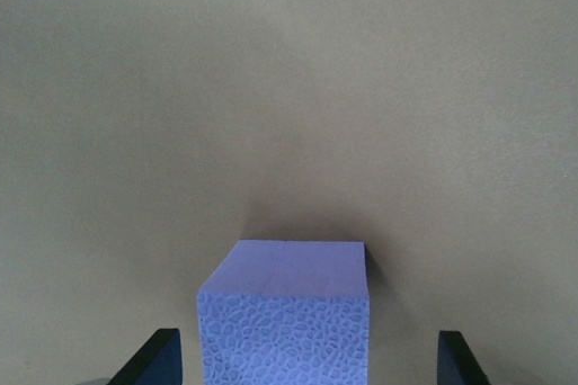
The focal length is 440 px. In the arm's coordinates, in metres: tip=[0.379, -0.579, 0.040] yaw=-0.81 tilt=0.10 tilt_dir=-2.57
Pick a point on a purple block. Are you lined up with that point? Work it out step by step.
Purple block: at (284, 304)
Spot straight below the gripper: (309, 355)
Gap right in the picture: about -0.006 m
Gap up in the picture: about 0.029 m
Picture right, in the arm's axes = (cos(yaw), sin(yaw)) = (cos(-0.81), sin(-0.81)) = (0.689, -0.724)
Picture up, in the arm's axes = (-sin(yaw), cos(yaw)) = (0.724, 0.689)
Move = gap right * picture right + gap up * picture up = -0.006 * (0.689, -0.724) + 0.029 * (0.724, 0.689) = (0.017, 0.024) m
New position = tip + move = (0.379, -0.579) + (0.017, 0.024) = (0.396, -0.555) m
Distance to move = sqrt(0.017^2 + 0.024^2) = 0.029 m
Lined up (within 0.02 m)? 0.029 >= 0.02, so no
